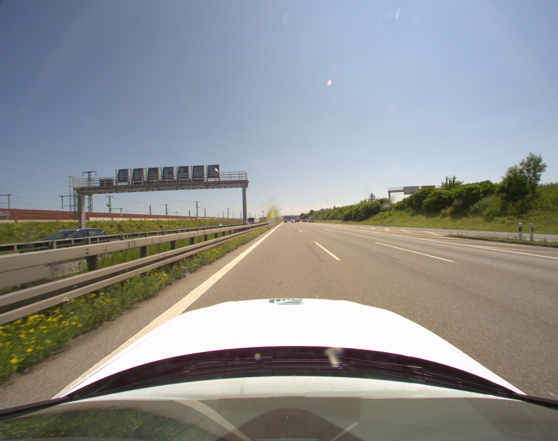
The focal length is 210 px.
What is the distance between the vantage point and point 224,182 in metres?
24.7

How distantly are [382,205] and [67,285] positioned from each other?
63.9 m

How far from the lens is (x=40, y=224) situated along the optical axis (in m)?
29.8

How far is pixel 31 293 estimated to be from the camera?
2538 millimetres

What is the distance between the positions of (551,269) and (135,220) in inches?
2327

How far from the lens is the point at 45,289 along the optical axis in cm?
268

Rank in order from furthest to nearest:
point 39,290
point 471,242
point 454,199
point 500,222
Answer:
1. point 454,199
2. point 500,222
3. point 471,242
4. point 39,290

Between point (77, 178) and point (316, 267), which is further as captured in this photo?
point (77, 178)

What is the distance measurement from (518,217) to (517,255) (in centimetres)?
2341

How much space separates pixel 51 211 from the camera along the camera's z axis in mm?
32621

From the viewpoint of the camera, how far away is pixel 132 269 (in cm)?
423

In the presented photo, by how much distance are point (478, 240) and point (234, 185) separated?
2208 cm

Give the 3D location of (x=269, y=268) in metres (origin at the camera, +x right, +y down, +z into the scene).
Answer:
(-0.41, 1.50, 6.38)

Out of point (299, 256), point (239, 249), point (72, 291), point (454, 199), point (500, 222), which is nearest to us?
point (72, 291)

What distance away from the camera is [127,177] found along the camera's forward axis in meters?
25.8

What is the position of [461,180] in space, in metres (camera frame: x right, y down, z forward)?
(32.71, -6.92, 38.17)

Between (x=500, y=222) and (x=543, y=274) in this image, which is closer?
(x=543, y=274)

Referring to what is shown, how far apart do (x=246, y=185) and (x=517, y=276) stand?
2327 centimetres

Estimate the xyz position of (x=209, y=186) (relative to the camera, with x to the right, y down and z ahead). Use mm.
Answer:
(-8792, -3875, 24845)

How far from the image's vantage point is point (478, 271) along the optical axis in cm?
566

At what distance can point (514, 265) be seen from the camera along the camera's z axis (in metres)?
6.31

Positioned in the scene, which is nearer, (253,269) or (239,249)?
(253,269)

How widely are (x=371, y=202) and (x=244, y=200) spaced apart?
4718 cm
